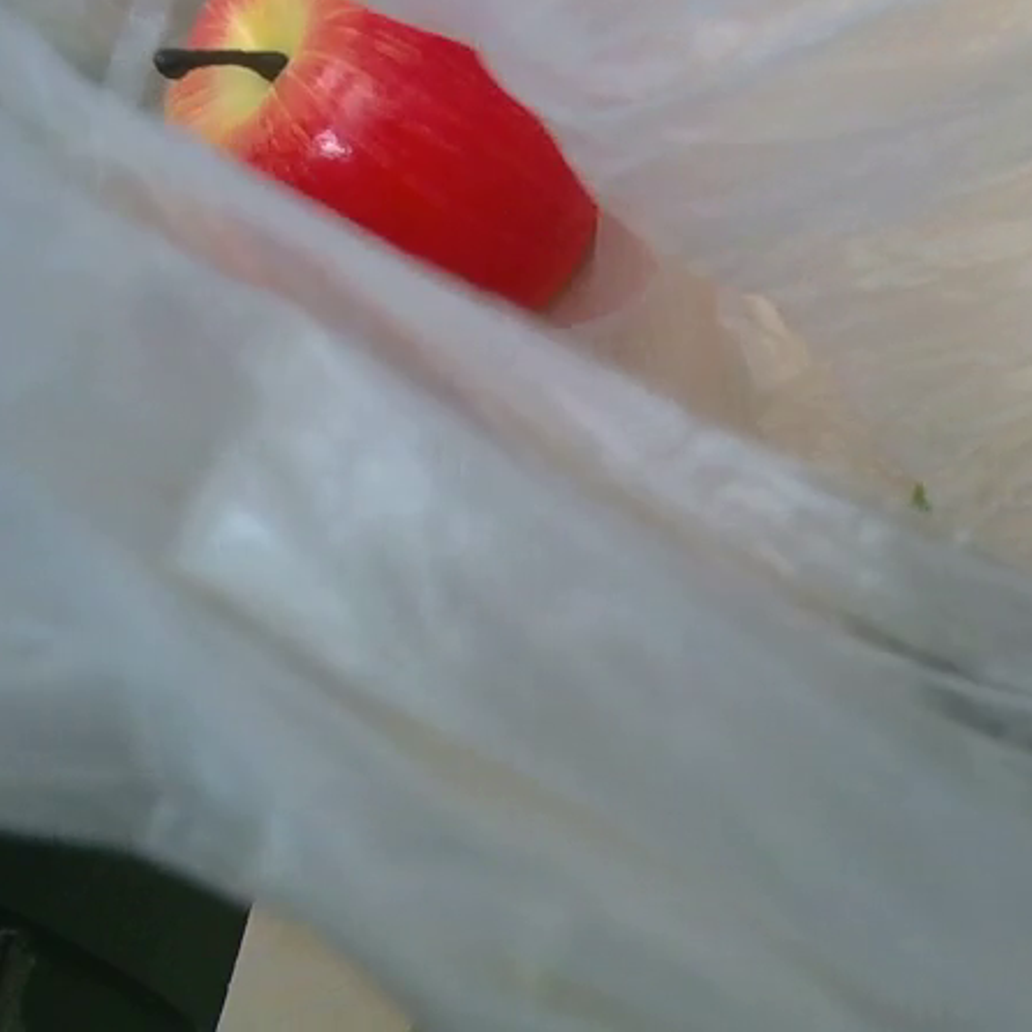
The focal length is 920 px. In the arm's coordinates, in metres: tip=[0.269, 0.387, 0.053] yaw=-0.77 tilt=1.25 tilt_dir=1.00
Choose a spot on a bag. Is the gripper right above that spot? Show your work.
Bag: at (565, 688)
Spot straight below the gripper: (639, 618)
Offset right in the image: about -0.015 m
Offset up in the image: about -0.012 m
Image right, in the arm's axes = (cos(yaw), sin(yaw)) = (cos(-0.77), sin(-0.77)) = (0.718, -0.696)
Image up, in the arm's axes = (-sin(yaw), cos(yaw)) = (0.696, 0.718)
Move = offset right * image right + offset up * image up = -0.015 * (0.718, -0.696) + (-0.012) * (0.696, 0.718) = (-0.019, 0.002) m
Goal = tip + move = (0.269, 0.387) + (-0.019, 0.002) = (0.250, 0.389) m
Distance to move = sqrt((-0.019)^2 + 0.002^2) = 0.019 m
Lined up (within 0.02 m)? 0.019 < 0.02, so yes
